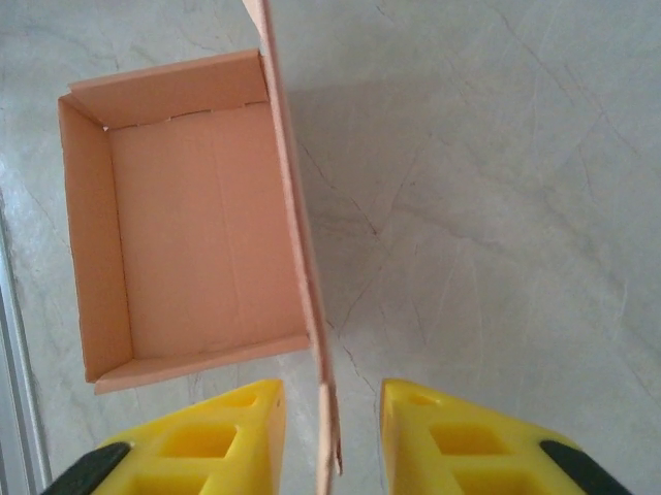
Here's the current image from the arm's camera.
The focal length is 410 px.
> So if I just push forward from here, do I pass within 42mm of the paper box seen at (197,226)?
No.
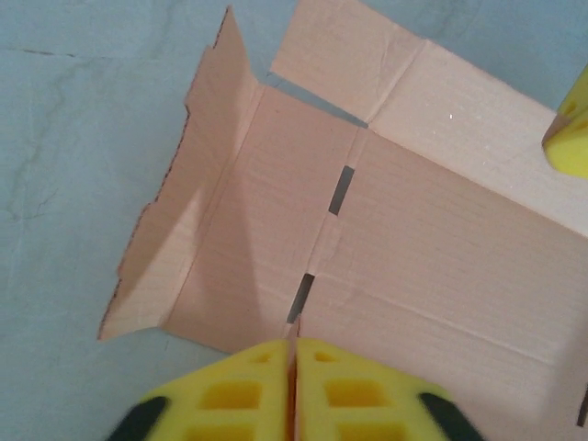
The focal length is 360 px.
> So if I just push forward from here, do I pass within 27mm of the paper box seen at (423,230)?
No.
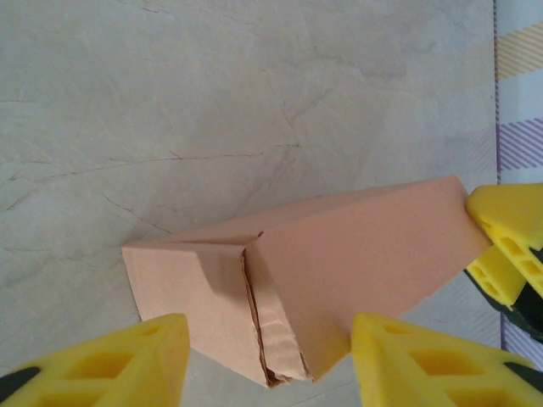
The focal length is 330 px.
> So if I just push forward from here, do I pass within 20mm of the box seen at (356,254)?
No.
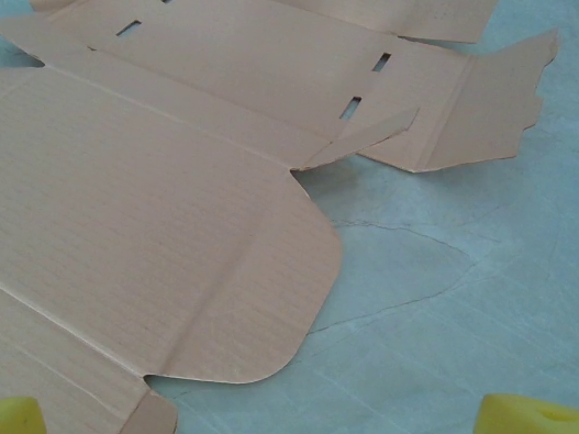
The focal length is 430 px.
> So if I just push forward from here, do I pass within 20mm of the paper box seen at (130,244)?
No.
